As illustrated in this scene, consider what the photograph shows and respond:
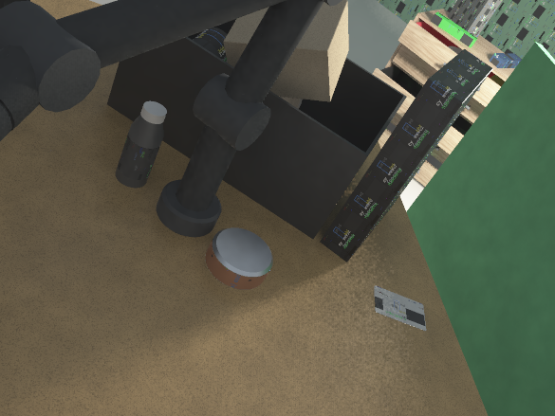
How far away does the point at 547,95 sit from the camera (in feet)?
4.173

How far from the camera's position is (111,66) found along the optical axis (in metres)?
1.025

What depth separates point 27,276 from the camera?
66.4 centimetres

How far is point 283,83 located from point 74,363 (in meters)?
0.473

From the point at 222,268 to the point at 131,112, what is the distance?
323 millimetres

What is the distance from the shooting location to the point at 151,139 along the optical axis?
2.572 ft

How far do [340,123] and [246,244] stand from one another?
39.1 cm

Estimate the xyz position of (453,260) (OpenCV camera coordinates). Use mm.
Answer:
(430, 127, 1439)

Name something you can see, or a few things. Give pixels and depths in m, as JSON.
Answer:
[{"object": "box", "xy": [406, 151], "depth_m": 0.788}, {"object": "can", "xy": [239, 259], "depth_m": 0.766}, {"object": "card", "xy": [399, 308], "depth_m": 0.880}, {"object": "bottle", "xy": [141, 146], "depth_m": 0.788}]

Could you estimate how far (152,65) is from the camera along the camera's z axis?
34.63 inches

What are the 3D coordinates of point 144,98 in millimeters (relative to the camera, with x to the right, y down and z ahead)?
(-197, -164, 912)

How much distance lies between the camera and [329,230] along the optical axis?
898mm

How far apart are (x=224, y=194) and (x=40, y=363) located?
0.383 meters

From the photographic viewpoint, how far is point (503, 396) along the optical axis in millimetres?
1200

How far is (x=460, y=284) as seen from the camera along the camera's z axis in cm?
139.7
